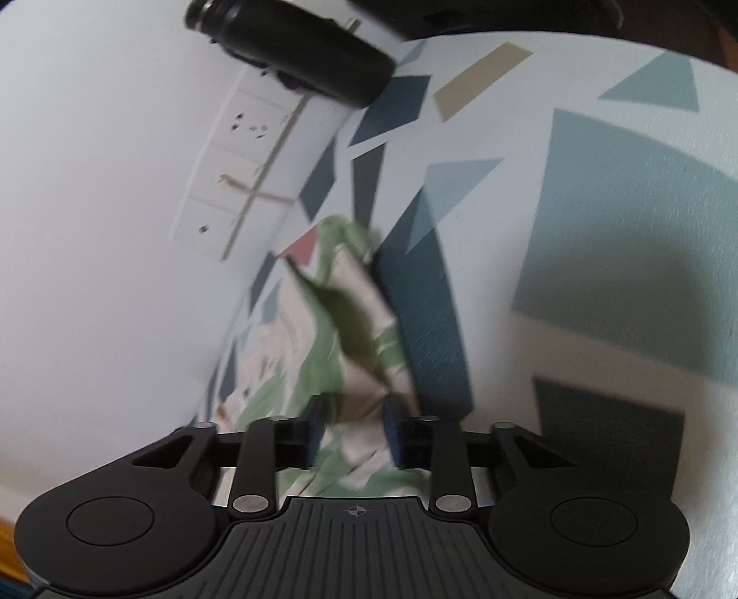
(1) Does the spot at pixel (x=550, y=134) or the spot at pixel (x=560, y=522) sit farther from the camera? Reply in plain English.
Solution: Of the spot at pixel (x=550, y=134) and the spot at pixel (x=560, y=522), the one sitting further away is the spot at pixel (x=550, y=134).
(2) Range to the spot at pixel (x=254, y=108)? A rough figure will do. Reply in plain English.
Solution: In camera coordinates, the spot at pixel (x=254, y=108) has a depth of 39 cm.
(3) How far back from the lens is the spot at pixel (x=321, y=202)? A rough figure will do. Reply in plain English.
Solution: The camera depth at the spot at pixel (x=321, y=202) is 38 cm.
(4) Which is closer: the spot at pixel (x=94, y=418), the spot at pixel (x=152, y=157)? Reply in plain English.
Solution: Between the spot at pixel (x=94, y=418) and the spot at pixel (x=152, y=157), the lens is nearest to the spot at pixel (x=152, y=157).
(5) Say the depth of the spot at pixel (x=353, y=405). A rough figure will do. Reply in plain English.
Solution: The distance from the camera to the spot at pixel (x=353, y=405) is 15 cm.
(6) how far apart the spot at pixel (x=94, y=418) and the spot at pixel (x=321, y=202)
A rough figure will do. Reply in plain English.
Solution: The Euclidean distance from the spot at pixel (x=94, y=418) to the spot at pixel (x=321, y=202) measures 82 cm.
